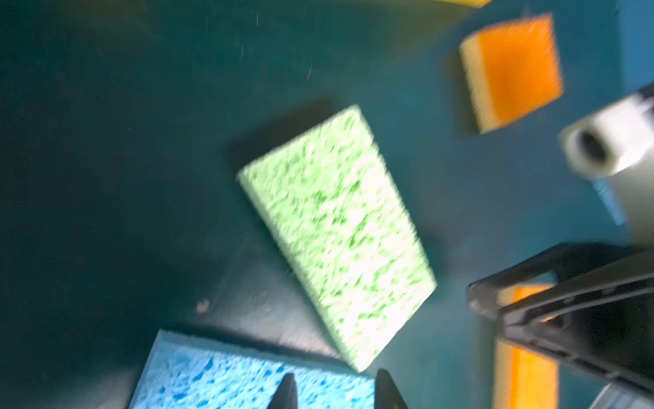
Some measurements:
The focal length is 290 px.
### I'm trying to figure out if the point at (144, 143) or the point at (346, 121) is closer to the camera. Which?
The point at (144, 143).

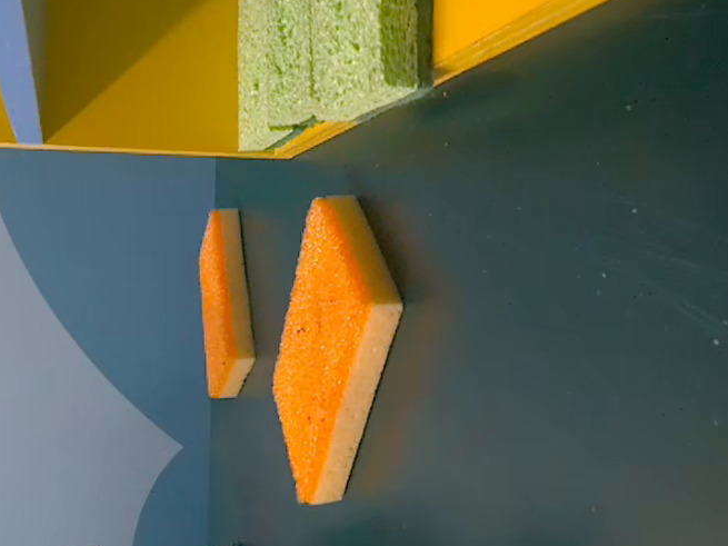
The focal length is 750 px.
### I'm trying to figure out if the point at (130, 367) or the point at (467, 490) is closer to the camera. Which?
The point at (467, 490).

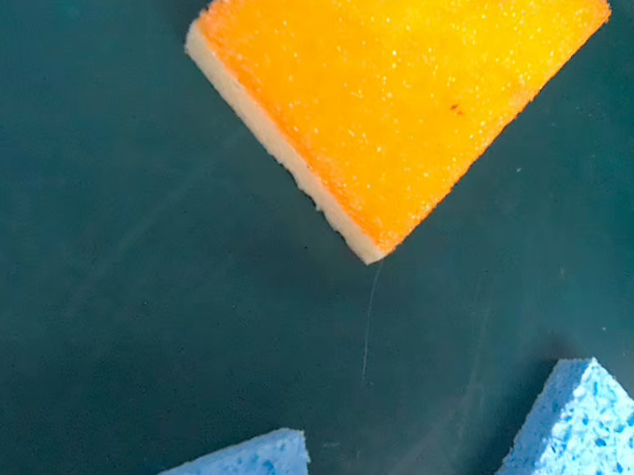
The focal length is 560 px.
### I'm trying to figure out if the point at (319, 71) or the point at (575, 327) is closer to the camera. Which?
The point at (319, 71).

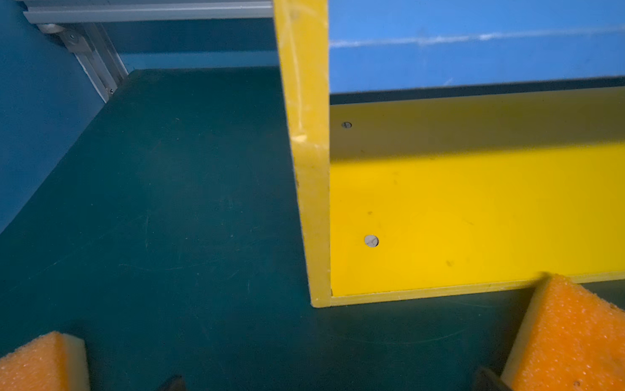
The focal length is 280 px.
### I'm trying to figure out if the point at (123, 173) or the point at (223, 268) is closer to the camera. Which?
The point at (223, 268).

